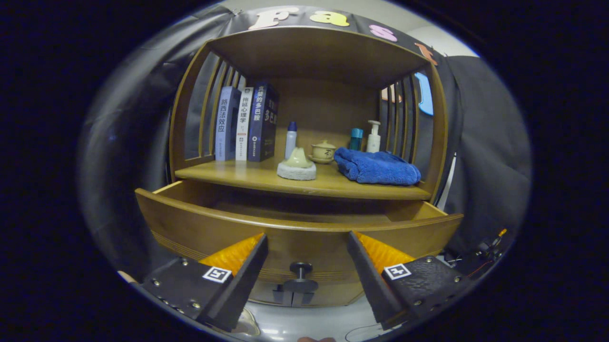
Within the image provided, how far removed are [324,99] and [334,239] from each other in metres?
0.57

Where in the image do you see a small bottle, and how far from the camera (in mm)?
(290, 138), 471 mm

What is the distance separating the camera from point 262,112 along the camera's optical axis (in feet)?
1.28

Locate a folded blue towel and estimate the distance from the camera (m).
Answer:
(377, 166), 0.286 m

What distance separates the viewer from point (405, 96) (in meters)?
0.33

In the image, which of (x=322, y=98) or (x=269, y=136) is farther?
(x=322, y=98)

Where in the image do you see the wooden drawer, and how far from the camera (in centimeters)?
[209, 228], 14.1 centimeters

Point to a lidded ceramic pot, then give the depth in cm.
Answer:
[322,152], 47.1 cm

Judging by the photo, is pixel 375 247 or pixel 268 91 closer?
pixel 375 247

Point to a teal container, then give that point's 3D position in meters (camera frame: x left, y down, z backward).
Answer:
(356, 138), at (-0.158, -0.147, -0.488)

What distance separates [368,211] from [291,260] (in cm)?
33.6

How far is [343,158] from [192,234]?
1.165 feet

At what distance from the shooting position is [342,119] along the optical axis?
1.820 feet

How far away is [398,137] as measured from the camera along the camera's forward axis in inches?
16.07

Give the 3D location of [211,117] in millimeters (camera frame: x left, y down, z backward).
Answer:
(275, -196, -350)

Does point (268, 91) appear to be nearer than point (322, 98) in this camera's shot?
Yes

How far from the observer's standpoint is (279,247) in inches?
5.75

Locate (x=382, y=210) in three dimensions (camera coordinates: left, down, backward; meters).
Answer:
(-0.224, 0.113, -0.424)

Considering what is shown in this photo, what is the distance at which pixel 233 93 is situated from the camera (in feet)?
1.18

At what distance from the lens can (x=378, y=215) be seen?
0.40m

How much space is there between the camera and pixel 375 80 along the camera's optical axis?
0.42 m

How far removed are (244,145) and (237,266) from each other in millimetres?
402
